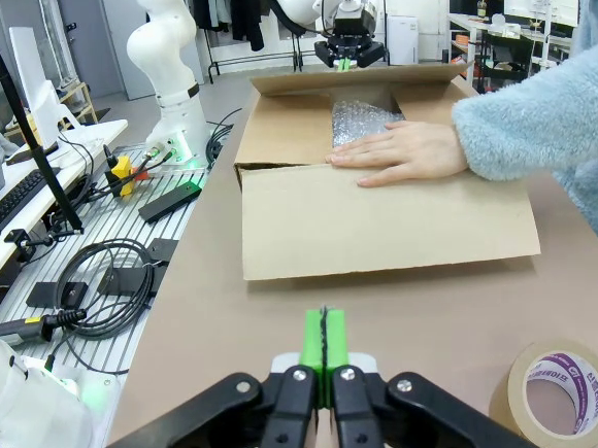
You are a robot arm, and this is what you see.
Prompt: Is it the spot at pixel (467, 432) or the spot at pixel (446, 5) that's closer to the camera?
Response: The spot at pixel (467, 432)

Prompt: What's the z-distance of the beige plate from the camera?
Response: I don't see the beige plate anywhere in the frame.

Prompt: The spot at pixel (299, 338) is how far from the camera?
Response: 35.6 cm

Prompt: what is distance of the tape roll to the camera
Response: 25.6 cm

